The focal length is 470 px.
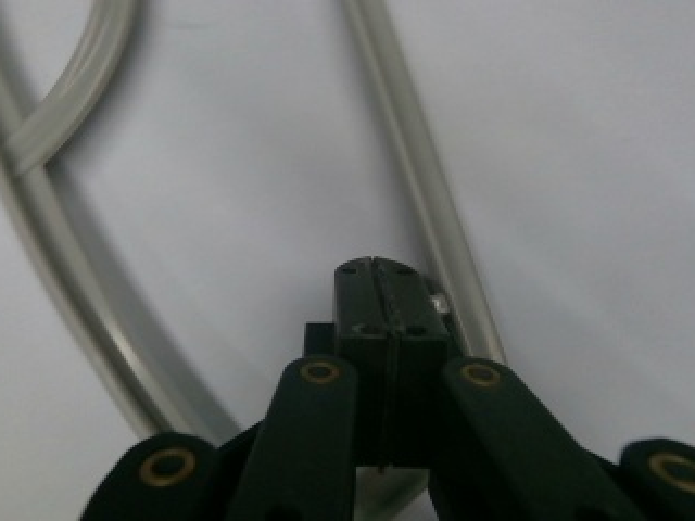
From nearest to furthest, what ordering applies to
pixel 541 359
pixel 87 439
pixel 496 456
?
pixel 496 456, pixel 87 439, pixel 541 359

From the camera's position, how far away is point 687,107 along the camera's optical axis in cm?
13.4

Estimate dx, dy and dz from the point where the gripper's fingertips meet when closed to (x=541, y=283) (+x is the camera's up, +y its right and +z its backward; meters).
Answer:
(0.003, 0.045, -0.006)

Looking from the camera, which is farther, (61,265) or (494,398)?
(61,265)

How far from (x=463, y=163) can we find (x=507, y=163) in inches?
0.45

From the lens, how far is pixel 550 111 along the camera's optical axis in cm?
12.8

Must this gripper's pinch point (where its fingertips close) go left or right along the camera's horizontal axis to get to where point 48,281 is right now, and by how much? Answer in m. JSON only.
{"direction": "left", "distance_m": 0.061}

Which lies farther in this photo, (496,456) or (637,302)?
(637,302)

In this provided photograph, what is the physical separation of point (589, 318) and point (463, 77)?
0.069 m

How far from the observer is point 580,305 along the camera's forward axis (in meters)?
0.119

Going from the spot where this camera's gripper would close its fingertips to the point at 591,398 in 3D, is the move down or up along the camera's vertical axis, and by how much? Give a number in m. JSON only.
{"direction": "down", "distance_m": 0.024}

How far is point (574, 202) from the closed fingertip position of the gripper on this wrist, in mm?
61

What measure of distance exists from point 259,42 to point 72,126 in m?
0.051

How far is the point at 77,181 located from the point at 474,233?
0.297ft

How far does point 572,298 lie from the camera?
11.9 centimetres

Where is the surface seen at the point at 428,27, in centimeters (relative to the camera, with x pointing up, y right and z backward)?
(6.2, 2.2, -12.7)

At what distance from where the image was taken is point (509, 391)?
0.222 feet

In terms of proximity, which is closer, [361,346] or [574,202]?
[361,346]

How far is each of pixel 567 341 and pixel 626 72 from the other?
78 millimetres

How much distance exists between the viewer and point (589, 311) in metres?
0.119

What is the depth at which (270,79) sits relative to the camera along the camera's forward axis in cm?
12.3

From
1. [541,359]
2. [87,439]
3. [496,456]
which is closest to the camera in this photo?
[496,456]

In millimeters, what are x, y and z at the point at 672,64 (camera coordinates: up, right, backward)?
(55, 91, -137)

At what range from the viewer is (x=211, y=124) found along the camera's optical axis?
0.121 m

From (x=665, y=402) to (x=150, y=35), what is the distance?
0.518 ft

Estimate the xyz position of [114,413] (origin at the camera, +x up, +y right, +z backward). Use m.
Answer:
(-0.029, -0.045, -0.088)

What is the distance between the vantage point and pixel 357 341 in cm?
7.3
